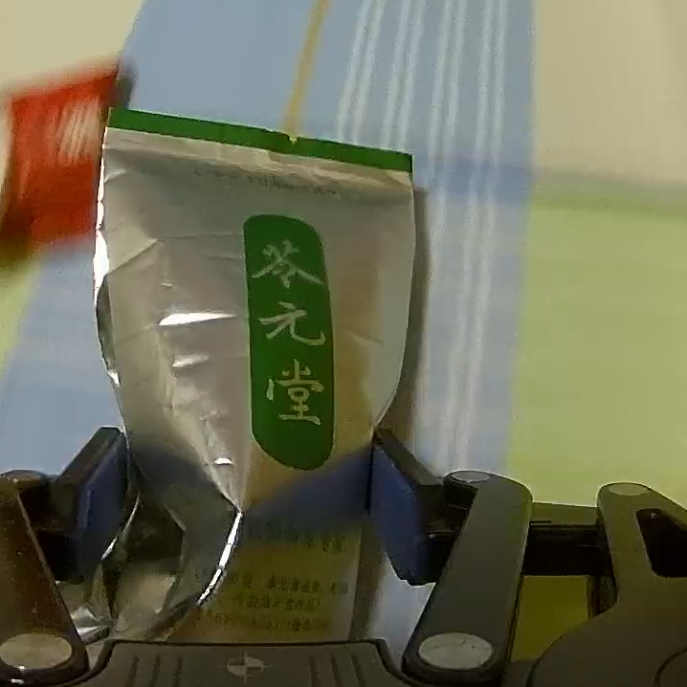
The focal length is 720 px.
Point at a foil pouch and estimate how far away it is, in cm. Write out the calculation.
Location: (254, 302)
Edges: (110, 372), (394, 390)
Apparent size = sqrt((394 - 110)**2 + (390 - 372)**2) = 285 px
Actual size ~ 5.3 cm
Depth = focal length * actual size / apparent size = 720 * 5.3 / 285 = 13.4 cm
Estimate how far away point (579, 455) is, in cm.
16.2
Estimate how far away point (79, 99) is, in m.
0.225
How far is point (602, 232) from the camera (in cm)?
18.6
